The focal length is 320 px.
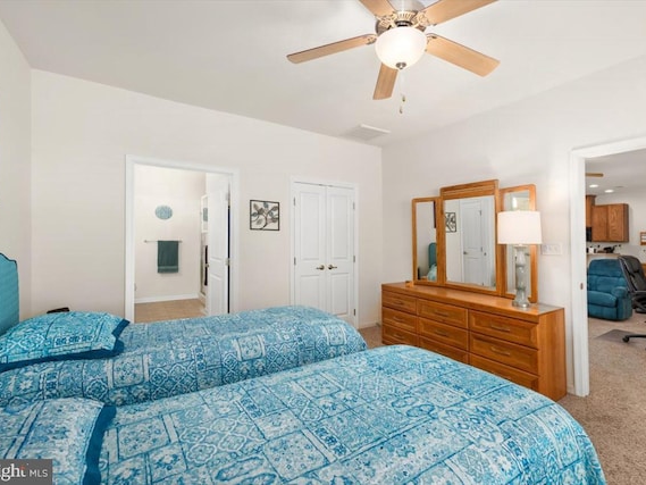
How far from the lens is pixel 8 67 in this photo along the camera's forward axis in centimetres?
228

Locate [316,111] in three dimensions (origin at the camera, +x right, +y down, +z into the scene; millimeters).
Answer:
(-68, -1421, 3475)

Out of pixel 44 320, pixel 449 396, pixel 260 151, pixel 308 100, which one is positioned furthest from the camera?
pixel 260 151

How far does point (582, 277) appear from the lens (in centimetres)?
265

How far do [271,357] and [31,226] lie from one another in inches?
93.4

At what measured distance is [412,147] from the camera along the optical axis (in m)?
4.26

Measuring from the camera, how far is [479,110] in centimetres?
332

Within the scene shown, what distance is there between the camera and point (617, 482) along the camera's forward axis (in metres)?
1.66

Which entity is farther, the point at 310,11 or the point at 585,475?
the point at 310,11

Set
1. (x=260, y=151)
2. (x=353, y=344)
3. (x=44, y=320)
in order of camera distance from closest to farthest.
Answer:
(x=44, y=320) < (x=353, y=344) < (x=260, y=151)

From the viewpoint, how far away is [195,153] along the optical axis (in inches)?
135

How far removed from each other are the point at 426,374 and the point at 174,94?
3.26 metres

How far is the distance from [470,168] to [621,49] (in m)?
1.51

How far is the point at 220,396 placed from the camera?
1.32m

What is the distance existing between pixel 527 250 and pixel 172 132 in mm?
3696

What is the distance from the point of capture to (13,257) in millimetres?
2359

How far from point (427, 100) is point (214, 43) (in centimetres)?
198

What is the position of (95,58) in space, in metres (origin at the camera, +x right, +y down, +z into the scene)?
(-1.75, -1.42, 2.55)

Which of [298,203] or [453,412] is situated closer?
[453,412]

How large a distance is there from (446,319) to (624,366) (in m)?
1.89

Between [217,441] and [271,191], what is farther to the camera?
[271,191]

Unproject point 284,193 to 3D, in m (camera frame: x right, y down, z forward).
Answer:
(-0.47, -0.61, 3.98)

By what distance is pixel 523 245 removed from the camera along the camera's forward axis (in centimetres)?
286
